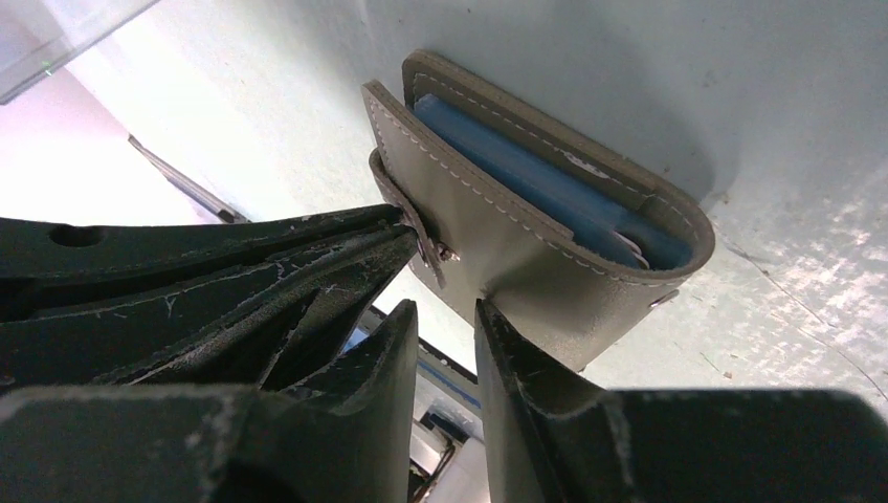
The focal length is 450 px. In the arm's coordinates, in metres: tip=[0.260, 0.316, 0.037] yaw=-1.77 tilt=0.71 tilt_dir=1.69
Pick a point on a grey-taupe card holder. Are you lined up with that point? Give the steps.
Grey-taupe card holder: at (504, 254)
Where the gripper would land, going straight down: (454, 295)
Offset right in the image ≈ 0.014 m
Offset up in the image ≈ 0.050 m
Image right, in the arm's axes = (cos(yaw), sin(yaw)) = (cos(-1.77), sin(-1.77)) = (-0.198, -0.980)
Image up, in the arm's axes = (-sin(yaw), cos(yaw)) = (0.980, -0.198)
Move = offset right · image right + offset up · image up = 0.014 · (-0.198, -0.980) + 0.050 · (0.980, -0.198) = (0.046, -0.024) m
Goal = tip + move = (0.260, 0.316) + (0.046, -0.024) = (0.306, 0.292) m
Length of the move = √(0.046² + (-0.024)²) = 0.052 m
Lined up (within 0.02 m)? 0.052 ≥ 0.02, so no
